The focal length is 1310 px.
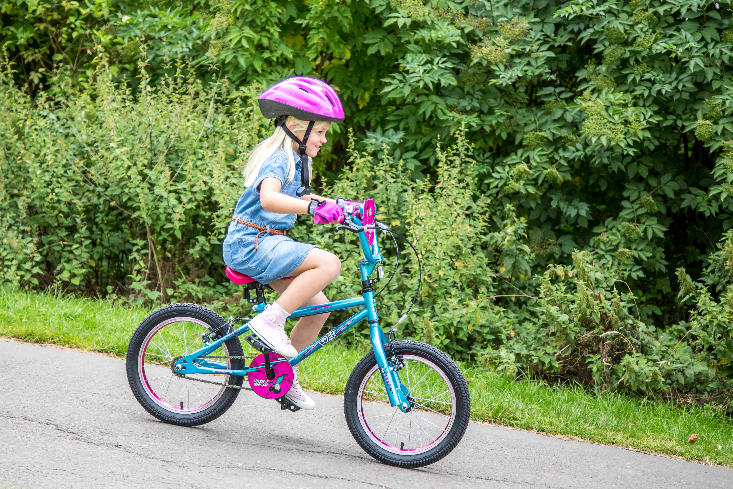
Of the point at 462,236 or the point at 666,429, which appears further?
the point at 462,236

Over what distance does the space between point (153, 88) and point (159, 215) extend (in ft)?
6.60

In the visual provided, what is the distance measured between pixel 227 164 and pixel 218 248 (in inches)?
35.7

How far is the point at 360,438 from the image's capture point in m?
7.16

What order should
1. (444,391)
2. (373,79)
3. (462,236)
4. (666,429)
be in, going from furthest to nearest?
(373,79) > (462,236) > (666,429) > (444,391)

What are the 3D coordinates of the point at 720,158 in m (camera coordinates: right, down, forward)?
(3.19, -0.78, 11.78)

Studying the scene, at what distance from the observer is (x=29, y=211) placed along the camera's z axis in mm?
14094

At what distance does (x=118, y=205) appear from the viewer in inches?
535

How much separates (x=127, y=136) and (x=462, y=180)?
11.7 ft

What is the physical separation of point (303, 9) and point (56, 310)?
462 cm

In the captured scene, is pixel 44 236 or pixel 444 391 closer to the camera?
pixel 444 391

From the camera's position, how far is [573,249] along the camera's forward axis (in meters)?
13.7

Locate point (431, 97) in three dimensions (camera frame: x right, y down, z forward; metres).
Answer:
(0.67, -1.52, 13.45)

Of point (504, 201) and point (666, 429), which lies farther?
point (504, 201)

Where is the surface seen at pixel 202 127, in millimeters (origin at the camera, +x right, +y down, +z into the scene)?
(-1738, -1245, 13852)

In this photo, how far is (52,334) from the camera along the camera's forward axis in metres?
10.9

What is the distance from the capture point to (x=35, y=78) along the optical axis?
58.6 ft

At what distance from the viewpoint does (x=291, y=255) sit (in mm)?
7008

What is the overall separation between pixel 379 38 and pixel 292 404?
7171 millimetres

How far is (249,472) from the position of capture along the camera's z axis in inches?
262

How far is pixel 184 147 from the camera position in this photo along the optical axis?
13562 millimetres

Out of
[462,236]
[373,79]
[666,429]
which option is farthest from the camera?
[373,79]

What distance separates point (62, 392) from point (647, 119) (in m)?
6.39
